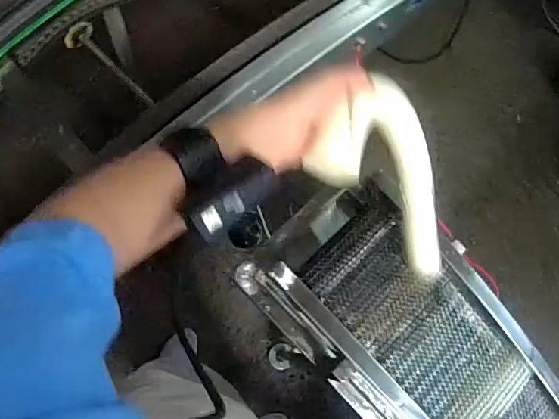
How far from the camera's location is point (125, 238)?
314 millimetres

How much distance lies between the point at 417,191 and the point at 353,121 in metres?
0.174

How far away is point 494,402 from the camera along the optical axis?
0.596 meters

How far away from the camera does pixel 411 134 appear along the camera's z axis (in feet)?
1.645

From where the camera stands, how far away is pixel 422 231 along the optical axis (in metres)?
0.569

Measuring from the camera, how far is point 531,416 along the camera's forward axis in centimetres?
59.9

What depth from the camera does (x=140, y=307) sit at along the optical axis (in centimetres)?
128.7

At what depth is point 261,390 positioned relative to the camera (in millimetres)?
1355

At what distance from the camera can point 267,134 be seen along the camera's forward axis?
15.03 inches

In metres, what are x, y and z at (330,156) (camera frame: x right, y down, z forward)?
(0.045, -0.047, 0.407)

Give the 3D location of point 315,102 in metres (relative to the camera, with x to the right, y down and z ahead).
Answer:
(0.032, -0.095, 0.402)

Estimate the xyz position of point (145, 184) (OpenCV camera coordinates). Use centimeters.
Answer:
(-9.5, -1.9, 32.3)

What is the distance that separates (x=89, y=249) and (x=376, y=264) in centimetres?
44.6

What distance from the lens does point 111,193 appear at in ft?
1.020
